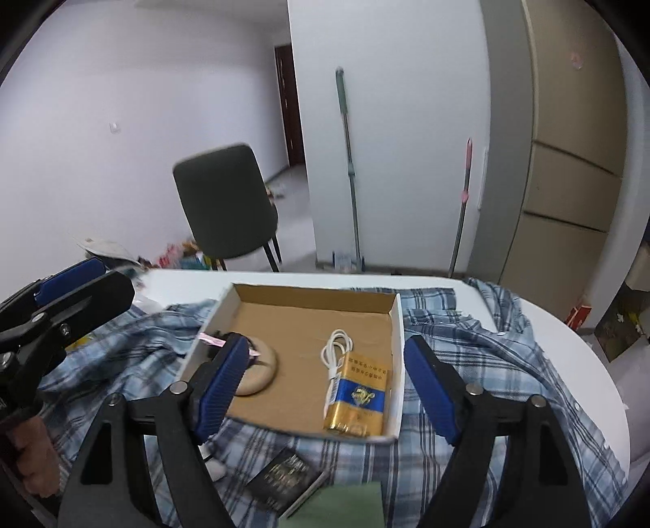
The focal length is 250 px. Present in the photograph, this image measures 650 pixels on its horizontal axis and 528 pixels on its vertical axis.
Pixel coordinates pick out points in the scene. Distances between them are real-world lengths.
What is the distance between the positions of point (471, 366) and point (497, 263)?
2.942ft

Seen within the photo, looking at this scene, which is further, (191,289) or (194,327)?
(191,289)

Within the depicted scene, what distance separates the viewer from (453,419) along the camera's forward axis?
61mm

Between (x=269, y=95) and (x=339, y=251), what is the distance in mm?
3008

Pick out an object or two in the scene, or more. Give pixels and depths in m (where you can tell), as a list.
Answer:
- plaid shirt [479,337]: 0.250 m
- box [308,320]: 0.340 m
- desk [569,349]

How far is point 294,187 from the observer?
3113mm

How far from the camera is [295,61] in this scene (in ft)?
2.974

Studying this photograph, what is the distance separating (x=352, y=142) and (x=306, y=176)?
252.3 cm

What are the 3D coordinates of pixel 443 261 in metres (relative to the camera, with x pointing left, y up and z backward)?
(-0.725, 0.060, -1.390)

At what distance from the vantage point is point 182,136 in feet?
5.675

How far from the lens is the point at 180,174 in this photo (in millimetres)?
819

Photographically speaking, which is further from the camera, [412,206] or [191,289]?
[412,206]

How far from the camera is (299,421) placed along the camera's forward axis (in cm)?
23.0

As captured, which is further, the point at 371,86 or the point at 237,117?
the point at 237,117

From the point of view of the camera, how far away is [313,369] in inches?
11.11

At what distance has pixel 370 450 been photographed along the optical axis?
0.200m

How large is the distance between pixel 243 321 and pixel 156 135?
200.1 centimetres

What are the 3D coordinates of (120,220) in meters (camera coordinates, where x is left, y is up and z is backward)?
(1.429, 0.359, -1.302)
